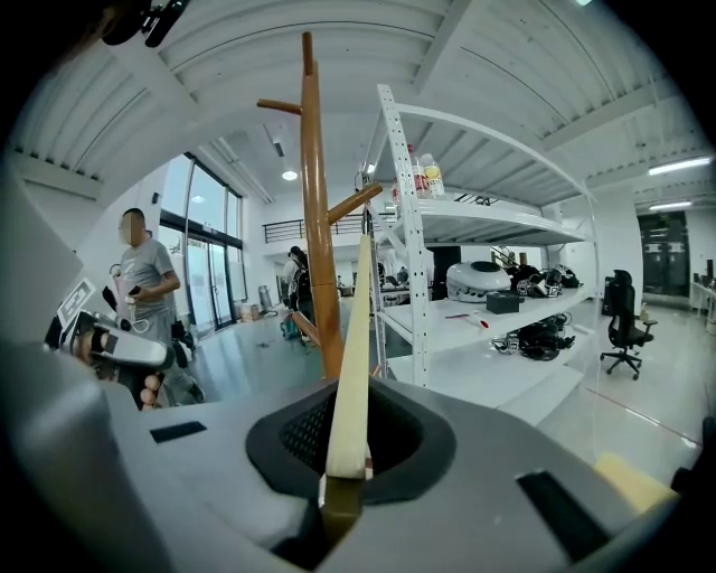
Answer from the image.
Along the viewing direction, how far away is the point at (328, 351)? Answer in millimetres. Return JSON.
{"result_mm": 197}
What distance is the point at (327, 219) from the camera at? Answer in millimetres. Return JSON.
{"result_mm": 192}
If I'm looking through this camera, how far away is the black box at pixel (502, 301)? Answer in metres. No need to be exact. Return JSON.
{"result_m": 0.58}
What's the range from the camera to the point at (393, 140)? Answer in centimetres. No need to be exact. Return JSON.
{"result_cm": 42}
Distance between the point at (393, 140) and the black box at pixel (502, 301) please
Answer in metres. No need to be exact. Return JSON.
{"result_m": 0.73}
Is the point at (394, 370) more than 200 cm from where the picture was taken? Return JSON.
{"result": false}
